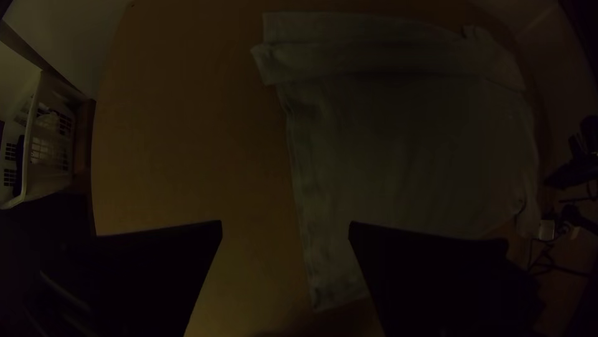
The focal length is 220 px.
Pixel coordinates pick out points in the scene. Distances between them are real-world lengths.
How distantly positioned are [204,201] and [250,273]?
0.092 metres

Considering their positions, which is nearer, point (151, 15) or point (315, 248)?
point (315, 248)

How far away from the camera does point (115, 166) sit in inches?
8.88

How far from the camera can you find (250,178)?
0.745ft

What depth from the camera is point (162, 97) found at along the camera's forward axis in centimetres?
24.0

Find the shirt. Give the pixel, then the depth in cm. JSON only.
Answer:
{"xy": [404, 156], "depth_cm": 23.1}

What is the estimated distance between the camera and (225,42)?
10.01 inches

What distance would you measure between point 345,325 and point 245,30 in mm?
412

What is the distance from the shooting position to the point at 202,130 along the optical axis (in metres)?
0.235

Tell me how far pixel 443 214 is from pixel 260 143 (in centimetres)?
25.0

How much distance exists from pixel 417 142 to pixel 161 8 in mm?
490

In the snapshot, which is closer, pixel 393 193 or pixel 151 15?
pixel 393 193

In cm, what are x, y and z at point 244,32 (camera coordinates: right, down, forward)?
(-5.8, -19.6, 25.7)

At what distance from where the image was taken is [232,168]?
228 millimetres

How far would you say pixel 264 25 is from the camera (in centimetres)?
25.9

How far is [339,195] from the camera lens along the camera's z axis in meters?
0.225

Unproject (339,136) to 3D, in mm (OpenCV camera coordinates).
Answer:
(59, -38, 232)
